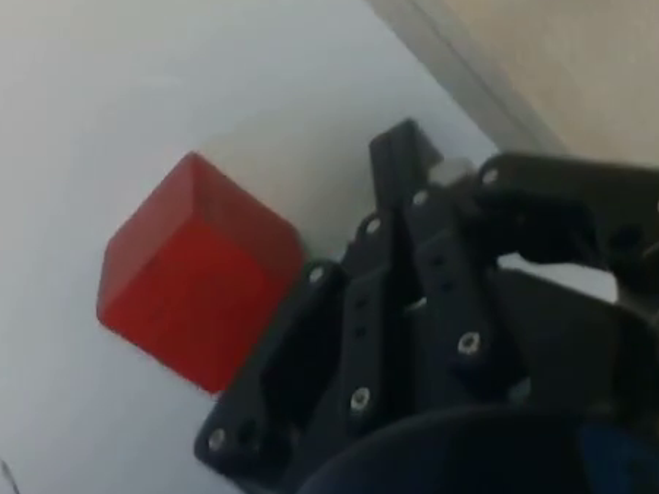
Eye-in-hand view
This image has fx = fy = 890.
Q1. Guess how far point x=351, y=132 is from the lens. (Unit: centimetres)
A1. Estimated at 30.8 cm.

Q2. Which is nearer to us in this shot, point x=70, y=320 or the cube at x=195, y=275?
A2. I'd say the cube at x=195, y=275.

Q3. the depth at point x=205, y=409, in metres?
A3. That's 0.359 m.

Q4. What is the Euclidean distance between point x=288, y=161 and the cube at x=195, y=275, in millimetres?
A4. I'd say 64 mm.

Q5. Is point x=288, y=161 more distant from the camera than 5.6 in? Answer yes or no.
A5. yes

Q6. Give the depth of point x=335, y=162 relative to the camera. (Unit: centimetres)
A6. It's 31.3 cm away.

